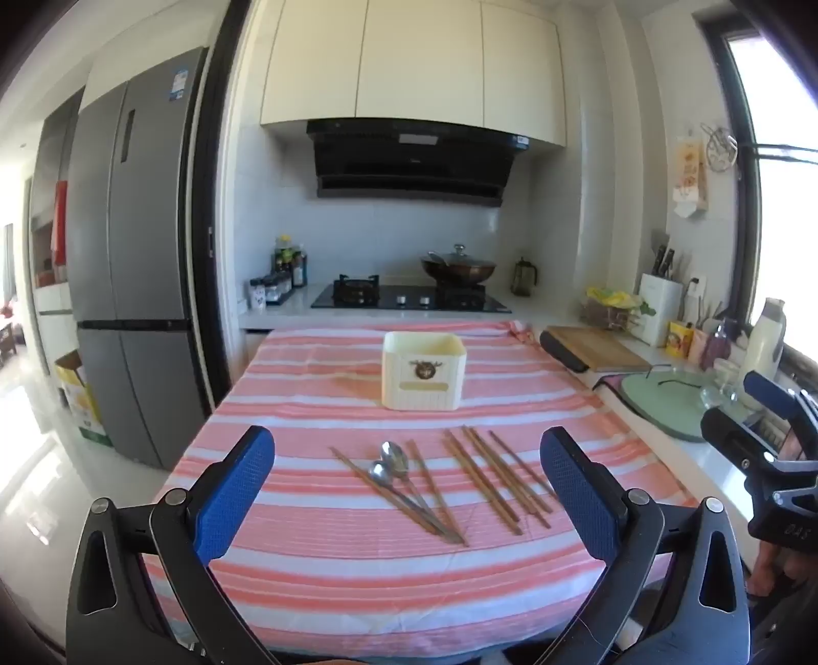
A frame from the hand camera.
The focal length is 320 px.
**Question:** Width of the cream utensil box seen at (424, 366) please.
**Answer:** For the cream utensil box seen at (424, 366), the width is 15.6 cm.

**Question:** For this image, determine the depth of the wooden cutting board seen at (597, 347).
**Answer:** The range from the camera to the wooden cutting board seen at (597, 347) is 78.6 cm.

